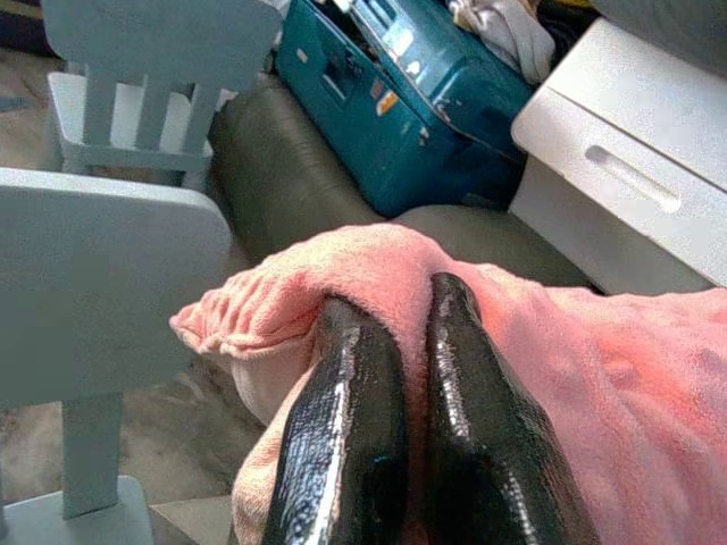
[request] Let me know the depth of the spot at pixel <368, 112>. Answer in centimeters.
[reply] 80.4 centimeters
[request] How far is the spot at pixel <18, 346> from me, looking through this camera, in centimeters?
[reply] 34.2 centimeters
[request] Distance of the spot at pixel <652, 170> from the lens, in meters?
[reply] 0.577 meters
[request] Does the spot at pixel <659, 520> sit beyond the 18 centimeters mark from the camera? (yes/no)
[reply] no
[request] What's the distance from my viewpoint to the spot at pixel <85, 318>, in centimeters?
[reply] 35.7 centimeters
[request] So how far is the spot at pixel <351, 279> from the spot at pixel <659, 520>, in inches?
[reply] 3.0 inches
